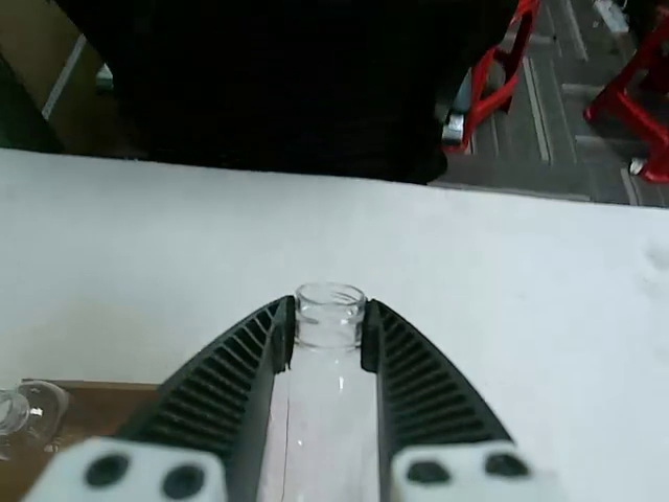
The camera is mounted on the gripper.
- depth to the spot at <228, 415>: 9.1cm
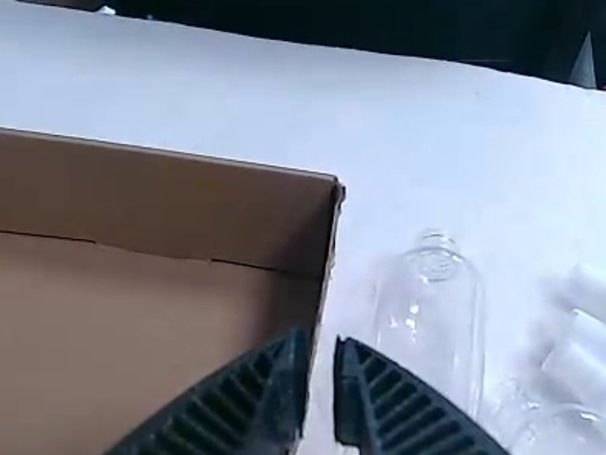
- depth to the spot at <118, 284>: 28.0cm
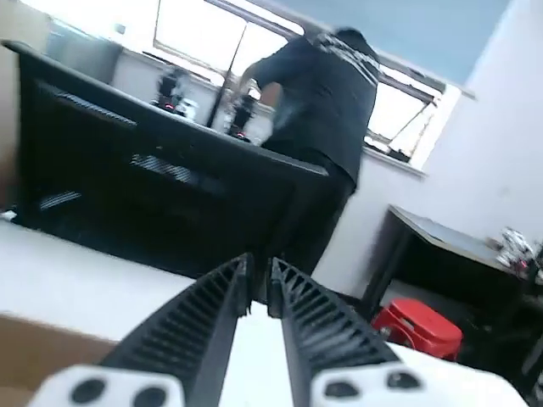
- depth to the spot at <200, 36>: 204.0cm
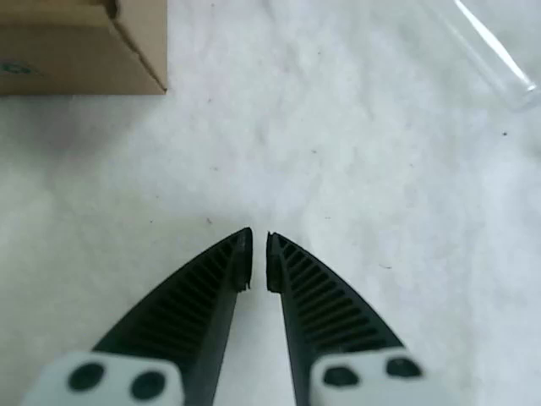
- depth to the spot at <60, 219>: 14.9cm
